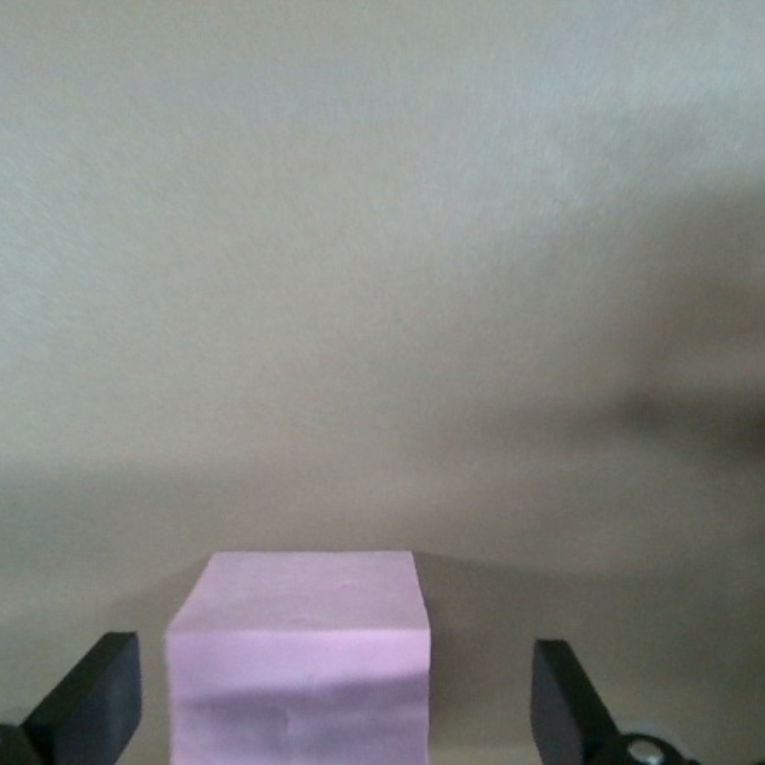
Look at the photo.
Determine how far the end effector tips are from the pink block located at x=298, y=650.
1.5 centimeters
